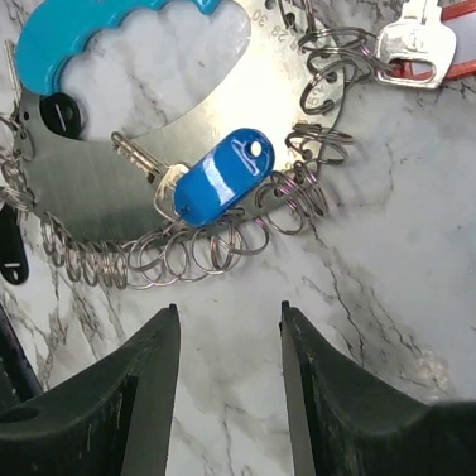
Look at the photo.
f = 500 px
Sorting the red-tagged key at (474, 33) and the blue-headed key at (225, 174) by pixel x in ascending order, which comes first, the red-tagged key at (474, 33) or the blue-headed key at (225, 174)?
a: the red-tagged key b: the blue-headed key
b
If this shot were printed on clear film and looked at from the back, would the red-tagged key at (474, 33) appear on the left or right of the blue-headed key at (225, 174)?
a: left b: right
a
If this image were a map with north pointing up, which of the red-tagged key at (474, 33) or the blue-headed key at (225, 174) would lie further north?
a: the blue-headed key b: the red-tagged key
b
If objects were handed over in order from the top of the image to the bottom, which of the red-tagged key at (474, 33) or the blue-headed key at (225, 174) would be handed over first?
a: the blue-headed key b: the red-tagged key
b
